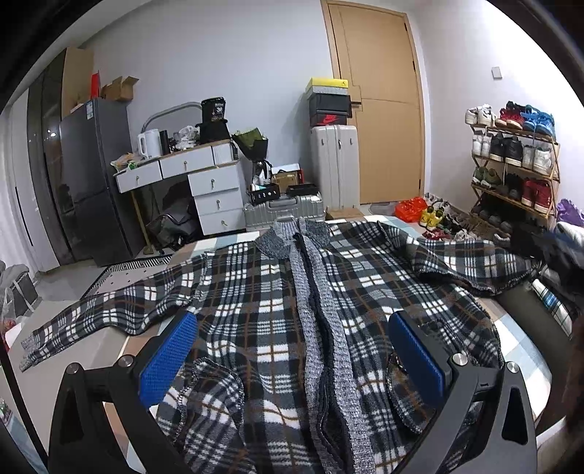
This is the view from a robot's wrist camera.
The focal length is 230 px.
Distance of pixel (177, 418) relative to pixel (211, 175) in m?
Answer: 1.4
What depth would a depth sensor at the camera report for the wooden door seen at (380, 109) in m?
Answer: 1.6
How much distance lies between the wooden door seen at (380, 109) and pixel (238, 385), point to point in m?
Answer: 2.1
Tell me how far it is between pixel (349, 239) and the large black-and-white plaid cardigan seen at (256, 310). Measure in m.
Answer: 0.3
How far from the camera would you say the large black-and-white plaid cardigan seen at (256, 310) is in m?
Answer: 0.3
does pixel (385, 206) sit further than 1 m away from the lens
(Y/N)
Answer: Y
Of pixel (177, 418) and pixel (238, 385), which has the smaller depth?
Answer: pixel (177, 418)
